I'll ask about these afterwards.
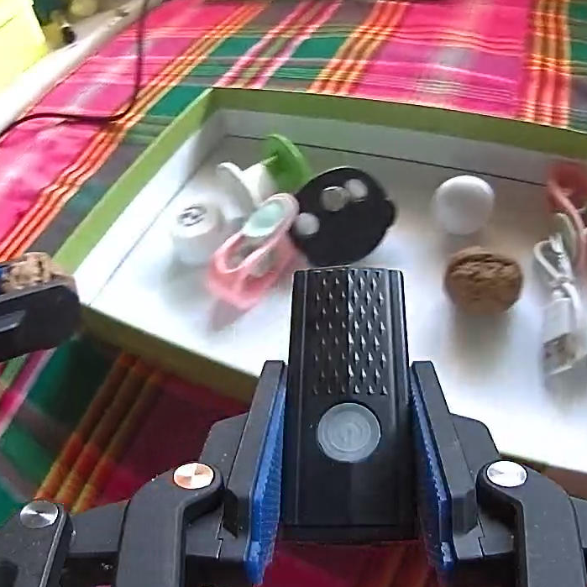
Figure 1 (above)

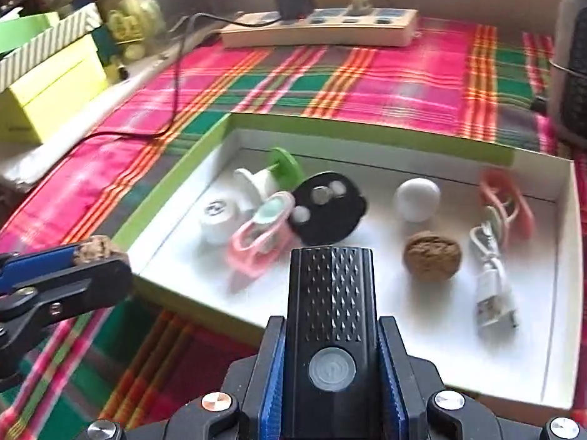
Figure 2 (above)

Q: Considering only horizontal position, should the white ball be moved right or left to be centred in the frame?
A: Left.
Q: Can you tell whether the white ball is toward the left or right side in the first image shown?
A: Right.
